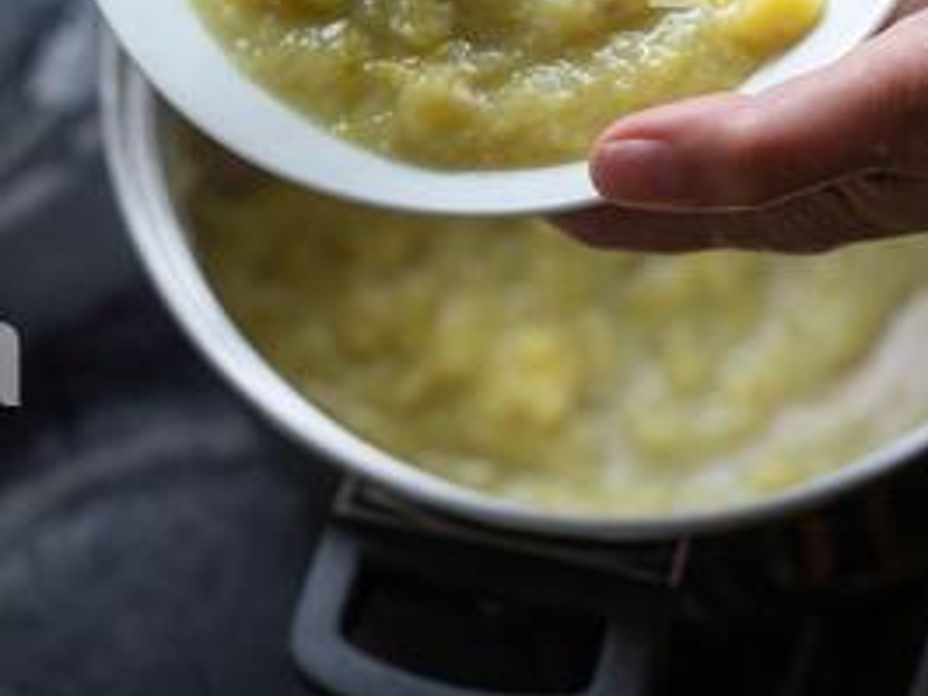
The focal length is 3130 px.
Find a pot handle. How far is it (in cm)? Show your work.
Pixel: (474, 620)
Edges: (295, 613), (663, 638)
Apparent size = √((663 − 295)² + (638 − 613)²) = 369 px
Physical size ≈ 8.7 cm
Distance from the camera = focal length × physical size / apparent size = 3130 × 8.7 / 369 = 73.8 cm
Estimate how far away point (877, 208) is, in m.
0.701
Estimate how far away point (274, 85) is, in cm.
70.1
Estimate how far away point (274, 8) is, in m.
0.709
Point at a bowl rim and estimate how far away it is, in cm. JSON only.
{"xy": [576, 173], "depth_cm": 68.8}
